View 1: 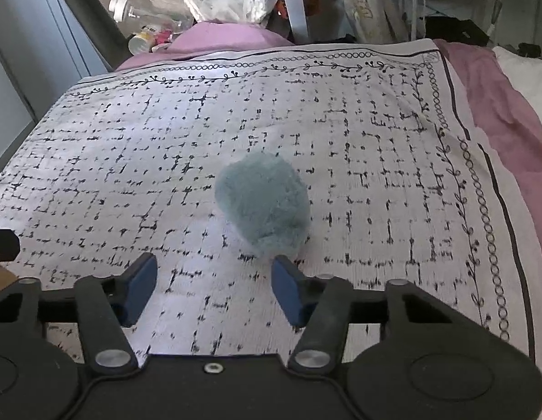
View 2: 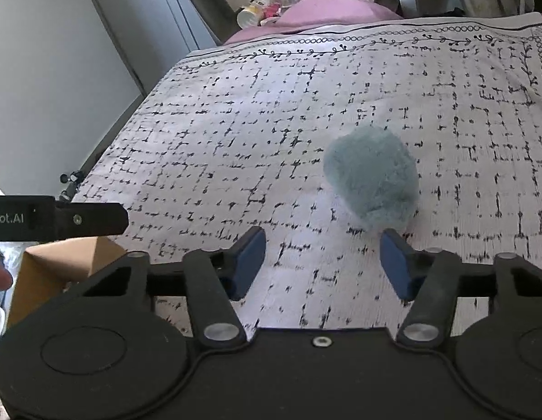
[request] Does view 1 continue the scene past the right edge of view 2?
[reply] yes
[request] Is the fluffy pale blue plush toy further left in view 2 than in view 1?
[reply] no
